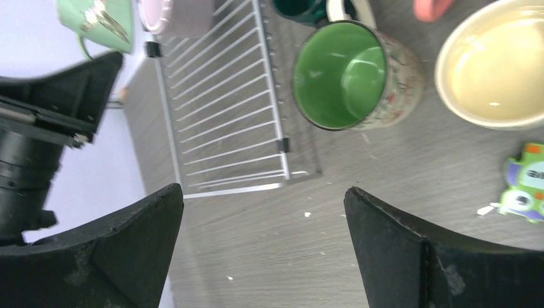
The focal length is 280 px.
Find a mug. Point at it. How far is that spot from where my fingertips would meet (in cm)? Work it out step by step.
Where the fingertips would meet: pixel (263, 191), depth ≈ 14.9 cm
Mug: pixel (99, 19), depth ≈ 25.1 cm
Ahead = object depth − fingertip depth = 25.1 − 14.9 = 10.2 cm
Right of the fingertips ≈ -15.2 cm
Down from the fingertips ≈ -14.4 cm
Straight-line distance = √(ahead² + right² + down²) = √(10.2² + (-15.2)² + (-14.4)²) = 23.3 cm
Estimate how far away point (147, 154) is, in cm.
82.3
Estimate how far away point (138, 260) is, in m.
0.097
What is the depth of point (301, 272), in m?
0.463
